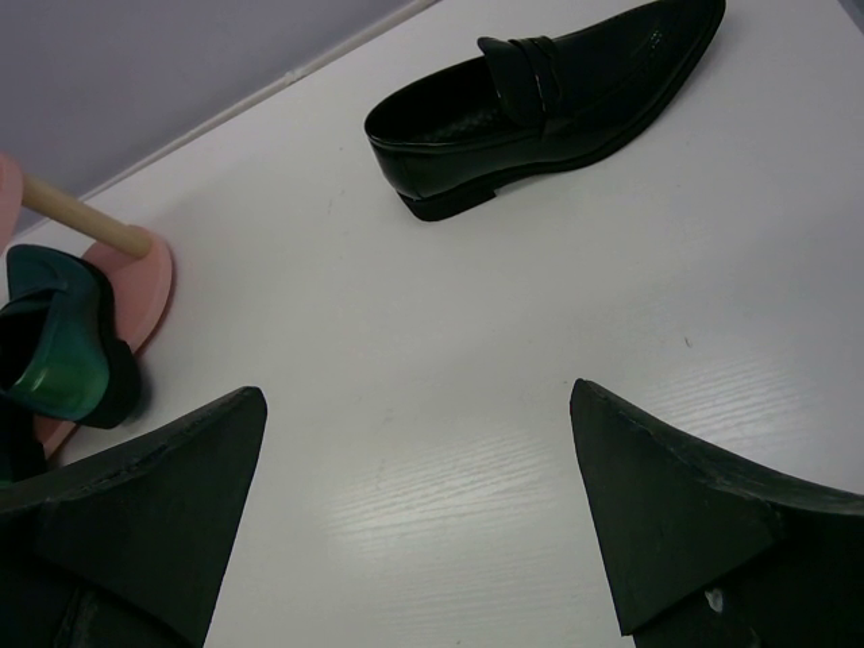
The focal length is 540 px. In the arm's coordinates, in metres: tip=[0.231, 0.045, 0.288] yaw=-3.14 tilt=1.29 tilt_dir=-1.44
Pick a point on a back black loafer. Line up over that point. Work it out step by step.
Back black loafer: at (544, 104)
Where the gripper would land: (586, 485)
Offset right in the picture ≈ 0.015 m (as if seen from straight overhead; perspective puts the point's pixel left of the landing spot)
Offset up in the picture ≈ 0.266 m
Picture right, in the arm's axes = (cos(yaw), sin(yaw)) = (cos(-3.14), sin(-3.14)) = (-1.000, -0.002)
Picture up, in the arm's axes = (-sin(yaw), cos(yaw)) = (0.002, -1.000)
Move = offset right * picture right + offset up * picture up = 0.015 * (-1.000, -0.002) + 0.266 * (0.002, -1.000) = (-0.014, -0.266) m
New position = tip + move = (0.231, 0.045) + (-0.014, -0.266) = (0.217, -0.221) m
Distance to move = sqrt((-0.014)^2 + (-0.266)^2) = 0.266 m
Lined up to begin with (within 0.02 m)? 0.266 >= 0.02, so no
